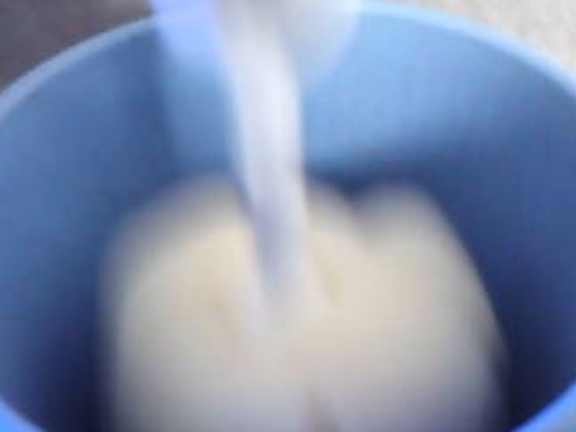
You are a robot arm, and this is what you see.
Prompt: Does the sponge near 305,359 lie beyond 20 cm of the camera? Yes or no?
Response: No

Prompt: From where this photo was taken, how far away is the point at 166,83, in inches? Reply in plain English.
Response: The point at 166,83 lies at roughly 4.4 in from the camera.

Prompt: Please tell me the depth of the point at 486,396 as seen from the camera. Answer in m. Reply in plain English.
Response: The point at 486,396 lies at roughly 0.109 m from the camera.

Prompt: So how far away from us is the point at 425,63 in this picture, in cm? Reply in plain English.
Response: The point at 425,63 appears at a camera distance of 10.9 cm.

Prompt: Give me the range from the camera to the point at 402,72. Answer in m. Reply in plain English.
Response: From the viewpoint of this photo, the point at 402,72 is 0.112 m away.

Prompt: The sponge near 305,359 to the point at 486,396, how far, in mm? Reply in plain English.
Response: The distance separating the sponge near 305,359 and the point at 486,396 is roughly 25 mm.

